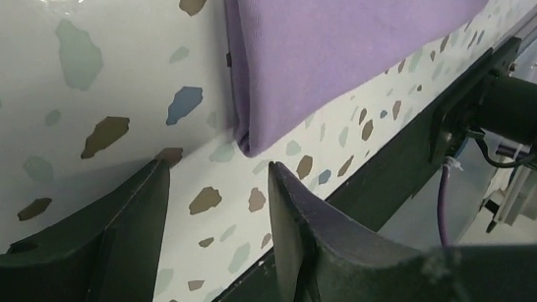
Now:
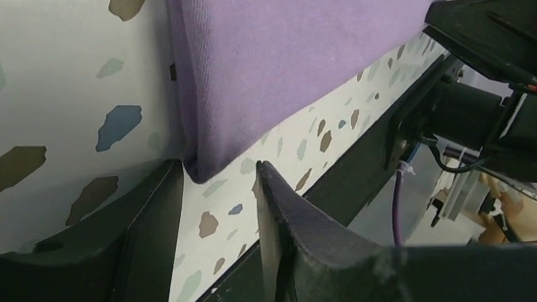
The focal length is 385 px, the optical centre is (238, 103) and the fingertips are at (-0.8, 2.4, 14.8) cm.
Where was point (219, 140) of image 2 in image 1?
[268, 119]
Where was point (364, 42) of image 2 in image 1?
[401, 33]
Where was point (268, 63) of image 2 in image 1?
[311, 51]
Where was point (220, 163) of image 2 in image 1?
[268, 141]
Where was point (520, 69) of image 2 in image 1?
out of view
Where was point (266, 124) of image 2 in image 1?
[309, 106]
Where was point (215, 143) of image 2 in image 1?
[264, 122]
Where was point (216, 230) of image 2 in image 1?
[264, 206]
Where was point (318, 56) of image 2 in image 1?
[356, 45]
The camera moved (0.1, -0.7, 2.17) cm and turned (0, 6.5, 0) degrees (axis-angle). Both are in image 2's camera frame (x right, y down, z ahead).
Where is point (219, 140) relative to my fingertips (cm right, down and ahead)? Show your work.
Same point in image 1: (268, 119)
Lens distortion: small
With the camera's turn undone = (268, 119) rotated by (0, -6.5, 0) degrees = (224, 119)
Parallax in y = 119 - 140 = -21 px
Pixels from centre = 119 - 103 = 16 px
Depth = (focal length · move down - pixels from centre · move ahead) / parallax = (385 · (-0.7) - 16 · 2.17) / (-21) = (-269.5 - 34.72) / (-21) = -304.22 / (-21) = 14.5 cm
Right of the camera = (x - centre x) · depth / focal length = (219 - 238) · 14.5 / 385 = -0.7 cm
Down from the camera = (y - centre y) · depth / focal length = (140 - 103) · 14.5 / 385 = 1.4 cm
From the fingertips = (right, down, depth) - fingertips = (-0.7, 1.4, 14.5) - (-0.8, 2.4, 14.8) = (0.1, -1.0, -0.3) cm
Between the fingers? maybe
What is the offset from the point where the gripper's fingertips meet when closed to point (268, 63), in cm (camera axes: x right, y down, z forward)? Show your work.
Same point in image 1: (311, 51)
Lens distortion: small, but the shift is too small to rely on once the turn is undone
Depth by eye ≈ 14.7 cm
Right of the camera = (x - centre x) · depth / focal length = (268 - 238) · 14.7 / 385 = 1.1 cm
Down from the camera = (y - centre y) · depth / focal length = (63 - 103) · 14.7 / 385 = -1.5 cm
From the fingertips = (right, down, depth) - fingertips = (1.1, -1.5, 14.7) - (-0.8, 2.4, 14.8) = (1.9, -3.9, -0.1) cm
Between the fingers? no
